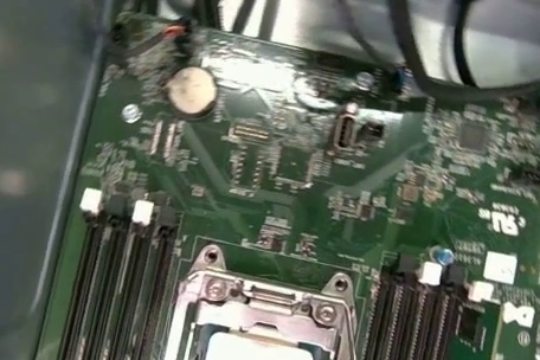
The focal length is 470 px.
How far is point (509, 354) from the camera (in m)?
0.198
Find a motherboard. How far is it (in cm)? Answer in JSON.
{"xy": [282, 209], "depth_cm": 20.0}
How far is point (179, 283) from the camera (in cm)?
19.3
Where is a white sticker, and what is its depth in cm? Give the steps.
Location: (499, 264)
Edge pixels: (484, 265), (515, 270)
Size in pixels = sqrt((515 - 484)**2 + (270 - 265)**2) = 31 px
Actual size ~ 1.3 cm
Depth = focal length * actual size / size in pixels = 470 * 1.3 / 31 = 19.7 cm
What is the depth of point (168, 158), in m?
0.200
